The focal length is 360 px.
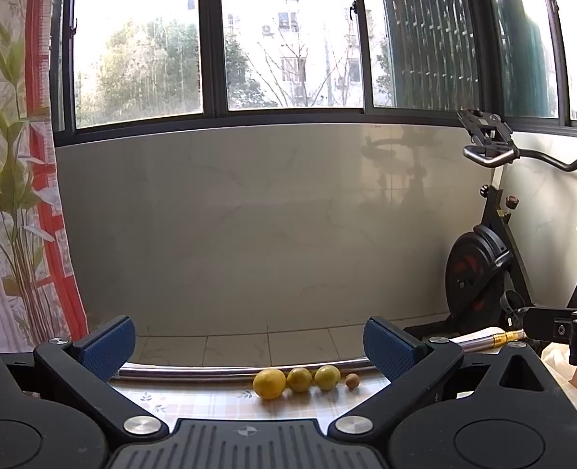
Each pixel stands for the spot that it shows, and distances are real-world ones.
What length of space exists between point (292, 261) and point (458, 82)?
135.3 centimetres

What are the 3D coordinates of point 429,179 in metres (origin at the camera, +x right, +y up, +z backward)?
(0.681, 0.260, -1.625)

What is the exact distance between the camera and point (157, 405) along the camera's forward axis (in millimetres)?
559

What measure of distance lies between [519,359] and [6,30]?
1087 millimetres

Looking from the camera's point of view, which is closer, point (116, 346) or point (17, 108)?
point (116, 346)

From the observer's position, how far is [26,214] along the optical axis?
75.8cm

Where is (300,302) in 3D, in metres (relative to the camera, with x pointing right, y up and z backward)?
(0.062, -0.322, -1.706)

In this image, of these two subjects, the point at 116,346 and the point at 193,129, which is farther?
the point at 193,129

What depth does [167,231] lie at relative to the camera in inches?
61.12

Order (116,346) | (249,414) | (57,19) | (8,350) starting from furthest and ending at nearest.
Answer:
1. (57,19)
2. (8,350)
3. (249,414)
4. (116,346)

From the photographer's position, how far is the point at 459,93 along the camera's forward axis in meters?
1.74

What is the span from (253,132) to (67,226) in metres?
0.99

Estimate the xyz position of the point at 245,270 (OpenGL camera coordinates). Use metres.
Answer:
(-0.197, -0.166, -1.636)

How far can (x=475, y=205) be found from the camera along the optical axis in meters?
1.69

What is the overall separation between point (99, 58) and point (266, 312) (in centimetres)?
151.5

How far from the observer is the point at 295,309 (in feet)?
5.62

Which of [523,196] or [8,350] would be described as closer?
[8,350]

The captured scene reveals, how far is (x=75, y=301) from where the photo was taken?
955 millimetres

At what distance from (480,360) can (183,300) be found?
1673 millimetres

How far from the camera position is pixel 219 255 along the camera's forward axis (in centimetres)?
160.5

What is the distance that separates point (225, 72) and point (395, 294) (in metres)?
1.36

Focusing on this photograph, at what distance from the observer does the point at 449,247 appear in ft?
5.66

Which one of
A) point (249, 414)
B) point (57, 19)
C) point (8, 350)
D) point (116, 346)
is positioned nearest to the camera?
point (116, 346)
